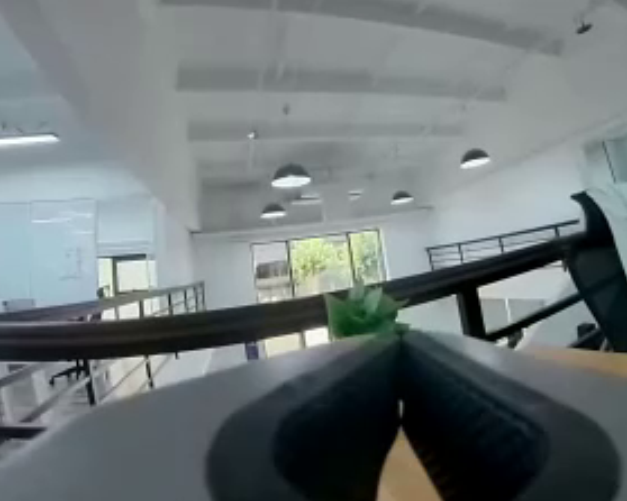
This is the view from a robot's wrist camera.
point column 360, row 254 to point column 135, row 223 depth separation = 0.86 meters.
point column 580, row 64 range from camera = 2.65 meters.
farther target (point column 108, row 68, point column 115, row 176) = Point column 115, row 176.
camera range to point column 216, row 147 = 4.29 meters.
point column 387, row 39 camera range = 2.67 meters.
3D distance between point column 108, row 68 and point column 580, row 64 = 4.49 meters.
